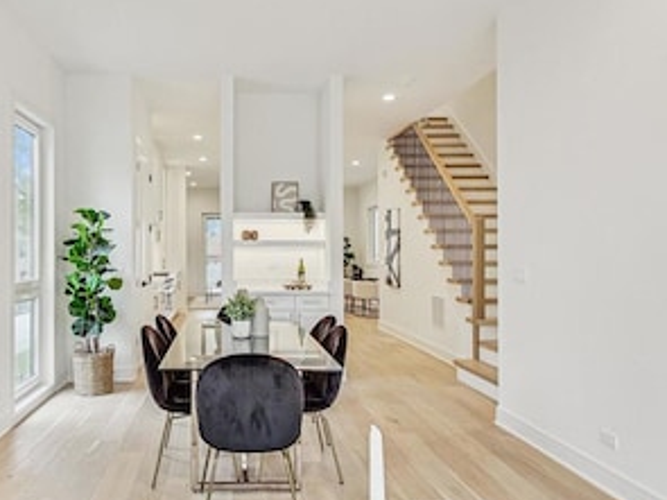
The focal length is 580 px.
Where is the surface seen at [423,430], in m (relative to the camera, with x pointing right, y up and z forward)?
(0.61, -1.33, 4.45)

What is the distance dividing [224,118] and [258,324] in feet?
9.85

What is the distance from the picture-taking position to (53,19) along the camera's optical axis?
414 centimetres

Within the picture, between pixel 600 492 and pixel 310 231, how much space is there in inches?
149

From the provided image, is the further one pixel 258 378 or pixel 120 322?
pixel 120 322

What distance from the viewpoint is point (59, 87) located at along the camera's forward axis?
17.2 feet

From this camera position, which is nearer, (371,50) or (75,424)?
(75,424)

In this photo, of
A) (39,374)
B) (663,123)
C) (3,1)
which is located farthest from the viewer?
(39,374)

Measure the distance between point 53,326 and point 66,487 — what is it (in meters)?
2.37

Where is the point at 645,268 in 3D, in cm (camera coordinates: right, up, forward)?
(150, -9, 321)

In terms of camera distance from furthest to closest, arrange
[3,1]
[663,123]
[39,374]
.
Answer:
[39,374] → [3,1] → [663,123]

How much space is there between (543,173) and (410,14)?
5.16 ft

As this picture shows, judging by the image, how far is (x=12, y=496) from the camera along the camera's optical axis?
289 cm

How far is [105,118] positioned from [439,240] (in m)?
4.32

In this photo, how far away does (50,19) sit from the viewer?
4.14m

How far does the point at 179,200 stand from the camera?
12.2 metres

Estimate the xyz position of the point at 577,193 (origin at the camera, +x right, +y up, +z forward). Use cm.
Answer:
(138, 33, 374)

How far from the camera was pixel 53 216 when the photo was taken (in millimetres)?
5105

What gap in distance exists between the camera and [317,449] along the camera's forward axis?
3.95m

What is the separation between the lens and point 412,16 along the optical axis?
462cm

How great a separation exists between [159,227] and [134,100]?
3.87 m

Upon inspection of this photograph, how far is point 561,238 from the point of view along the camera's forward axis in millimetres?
3883

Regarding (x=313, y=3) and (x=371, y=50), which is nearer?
(x=313, y=3)
